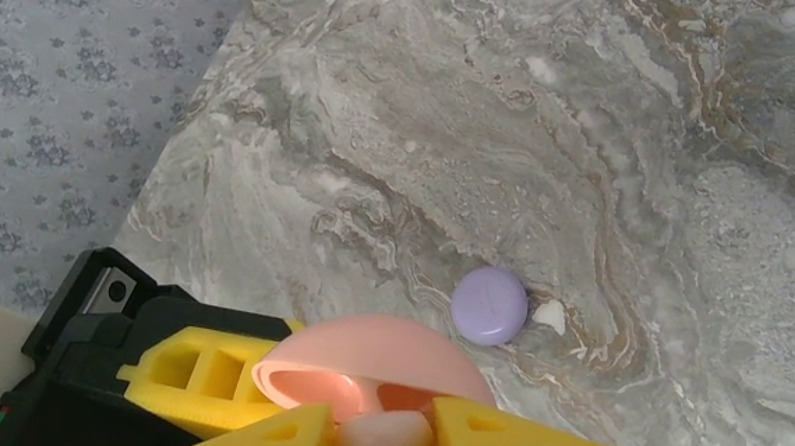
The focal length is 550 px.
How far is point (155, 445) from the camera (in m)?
0.14
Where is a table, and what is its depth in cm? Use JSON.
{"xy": [555, 94], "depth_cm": 38.0}
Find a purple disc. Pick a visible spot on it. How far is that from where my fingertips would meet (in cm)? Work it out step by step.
Where the fingertips would meet: pixel (382, 425), depth ≈ 9.4 cm
Purple disc: pixel (488, 304), depth ≈ 33.3 cm
Ahead = object depth - fingertip depth = 33.3 - 9.4 = 23.9 cm
Right of the fingertips ≈ 6.8 cm
Down from the fingertips ≈ 1.7 cm
Total distance = √(ahead² + right² + down²) = √(23.9² + 6.8² + 1.7²) = 24.9 cm
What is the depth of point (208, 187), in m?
0.58
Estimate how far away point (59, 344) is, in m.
0.14
